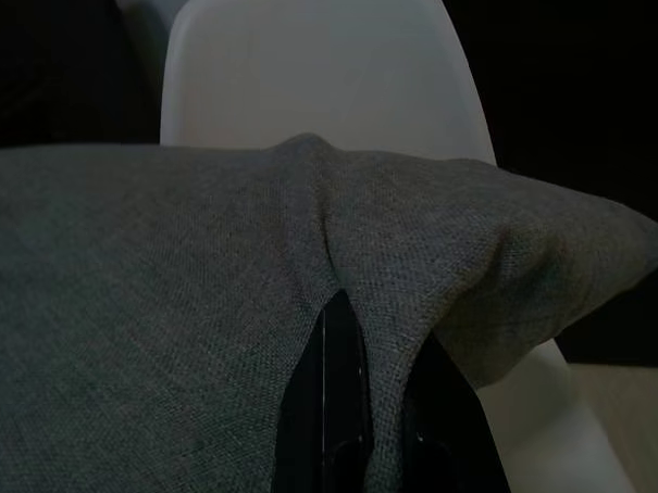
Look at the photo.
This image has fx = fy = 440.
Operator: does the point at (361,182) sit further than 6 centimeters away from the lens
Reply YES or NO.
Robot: YES.
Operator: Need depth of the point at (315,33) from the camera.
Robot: 41.2 centimeters.
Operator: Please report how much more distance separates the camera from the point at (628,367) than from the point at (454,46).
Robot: 49.4 centimeters.
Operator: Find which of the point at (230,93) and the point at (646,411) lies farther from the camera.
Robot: The point at (646,411).
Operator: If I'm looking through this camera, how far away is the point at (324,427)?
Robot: 6.7 centimeters.
